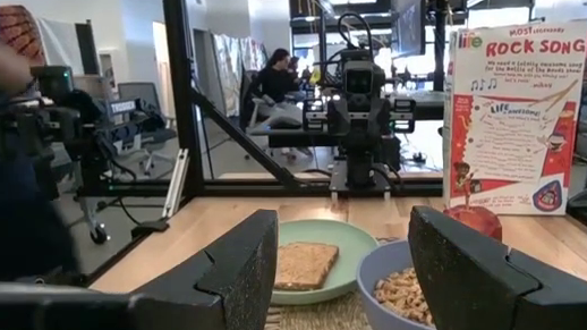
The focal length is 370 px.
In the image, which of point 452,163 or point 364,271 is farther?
point 452,163

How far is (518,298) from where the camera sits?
0.194 ft

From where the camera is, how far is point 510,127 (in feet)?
1.94

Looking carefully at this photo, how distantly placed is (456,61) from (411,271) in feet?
1.21

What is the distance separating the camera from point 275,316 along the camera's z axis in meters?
0.40

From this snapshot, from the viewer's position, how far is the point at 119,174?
2.962 ft

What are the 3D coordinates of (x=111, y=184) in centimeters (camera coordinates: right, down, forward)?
(-41.6, 4.4, 86.8)

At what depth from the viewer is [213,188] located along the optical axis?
0.82 metres

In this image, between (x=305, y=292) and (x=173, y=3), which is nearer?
(x=305, y=292)

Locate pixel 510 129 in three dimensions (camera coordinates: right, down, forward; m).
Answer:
(0.361, -0.058, 0.590)

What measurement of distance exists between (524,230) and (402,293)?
1.158ft

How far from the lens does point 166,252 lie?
22.64 inches

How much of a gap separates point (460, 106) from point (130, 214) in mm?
696

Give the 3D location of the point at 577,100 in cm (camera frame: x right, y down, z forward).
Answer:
(45.2, -10.3, 55.4)

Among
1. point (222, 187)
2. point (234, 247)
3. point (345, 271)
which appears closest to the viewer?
point (234, 247)

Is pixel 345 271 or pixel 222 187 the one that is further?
pixel 222 187

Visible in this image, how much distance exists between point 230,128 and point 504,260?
2.362 ft

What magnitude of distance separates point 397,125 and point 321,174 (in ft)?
1.19

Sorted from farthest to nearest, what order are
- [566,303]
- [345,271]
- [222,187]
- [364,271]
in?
[222,187] → [345,271] → [364,271] → [566,303]

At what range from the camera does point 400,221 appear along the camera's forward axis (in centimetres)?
63.7

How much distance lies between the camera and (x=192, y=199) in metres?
0.81

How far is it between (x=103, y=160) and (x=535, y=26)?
87.8 cm

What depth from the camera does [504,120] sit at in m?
0.59
